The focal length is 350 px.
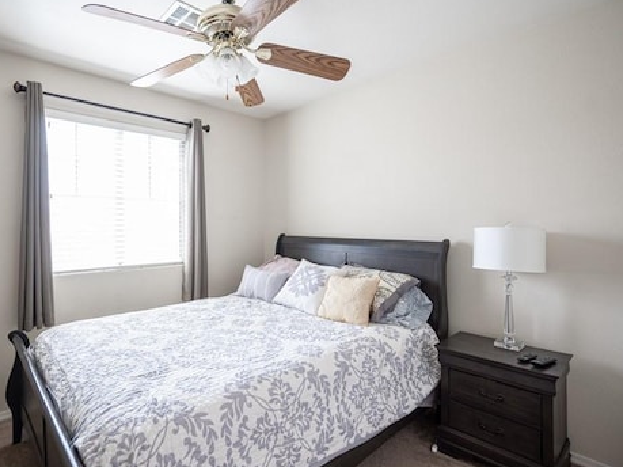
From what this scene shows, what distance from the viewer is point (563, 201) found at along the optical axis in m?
2.38

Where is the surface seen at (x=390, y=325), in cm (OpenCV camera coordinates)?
(51, 62, 250)

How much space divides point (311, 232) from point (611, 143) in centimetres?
233

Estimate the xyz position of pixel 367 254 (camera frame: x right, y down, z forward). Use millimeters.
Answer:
(449, 180, 3112)

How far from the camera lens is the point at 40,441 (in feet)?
5.27

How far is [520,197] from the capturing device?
252cm

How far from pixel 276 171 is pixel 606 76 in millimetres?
2814

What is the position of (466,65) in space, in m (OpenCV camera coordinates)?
(1.10, -1.23, 2.72)

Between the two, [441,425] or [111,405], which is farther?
[441,425]

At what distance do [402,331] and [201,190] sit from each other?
2244 millimetres

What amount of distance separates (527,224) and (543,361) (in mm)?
857

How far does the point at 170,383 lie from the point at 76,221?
6.54 ft

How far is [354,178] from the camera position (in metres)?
3.37

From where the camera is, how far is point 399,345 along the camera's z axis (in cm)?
227

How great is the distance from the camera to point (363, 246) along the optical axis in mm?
3150

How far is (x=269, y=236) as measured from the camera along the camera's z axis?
4183mm

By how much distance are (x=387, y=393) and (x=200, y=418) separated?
3.86 ft

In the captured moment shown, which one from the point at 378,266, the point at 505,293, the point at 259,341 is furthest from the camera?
the point at 378,266

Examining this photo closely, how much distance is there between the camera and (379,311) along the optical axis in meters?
2.52

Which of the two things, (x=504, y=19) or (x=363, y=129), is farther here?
(x=363, y=129)

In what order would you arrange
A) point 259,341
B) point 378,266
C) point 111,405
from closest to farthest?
point 111,405, point 259,341, point 378,266

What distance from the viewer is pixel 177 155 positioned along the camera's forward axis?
3.41 metres
